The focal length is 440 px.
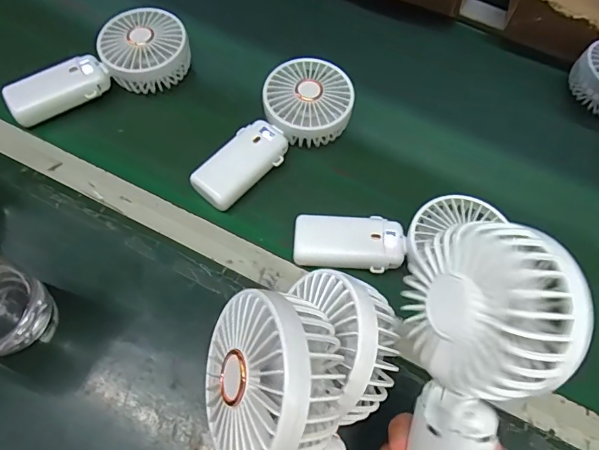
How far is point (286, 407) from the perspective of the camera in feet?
0.635

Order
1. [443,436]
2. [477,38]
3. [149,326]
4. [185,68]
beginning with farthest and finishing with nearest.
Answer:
[477,38]
[185,68]
[149,326]
[443,436]

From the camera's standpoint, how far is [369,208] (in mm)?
439

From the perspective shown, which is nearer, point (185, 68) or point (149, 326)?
point (149, 326)

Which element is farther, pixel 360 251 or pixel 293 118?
pixel 293 118

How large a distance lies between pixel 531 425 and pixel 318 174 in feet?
0.899

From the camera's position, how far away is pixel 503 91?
526 mm

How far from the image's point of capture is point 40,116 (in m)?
0.433

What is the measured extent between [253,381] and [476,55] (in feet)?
1.628

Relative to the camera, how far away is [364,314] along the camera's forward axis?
0.791 feet

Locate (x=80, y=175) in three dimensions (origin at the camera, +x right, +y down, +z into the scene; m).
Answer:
(-0.204, -0.046, 0.415)

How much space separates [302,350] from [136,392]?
0.190 m

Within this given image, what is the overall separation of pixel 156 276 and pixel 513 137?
40.4 cm

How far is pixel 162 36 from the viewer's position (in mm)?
454

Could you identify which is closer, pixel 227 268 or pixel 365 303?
pixel 365 303

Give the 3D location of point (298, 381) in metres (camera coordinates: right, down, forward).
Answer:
(0.000, 0.069, 0.196)

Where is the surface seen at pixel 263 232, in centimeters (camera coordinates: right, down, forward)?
(-3.3, 0.7, 41.1)

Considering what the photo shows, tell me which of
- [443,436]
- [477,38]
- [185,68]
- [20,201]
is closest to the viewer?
[443,436]

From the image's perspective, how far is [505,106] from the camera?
0.517 metres

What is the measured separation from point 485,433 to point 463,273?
8.2 cm

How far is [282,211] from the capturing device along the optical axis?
0.421m

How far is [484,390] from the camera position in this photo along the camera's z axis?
20.7cm

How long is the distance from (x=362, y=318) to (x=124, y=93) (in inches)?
14.39
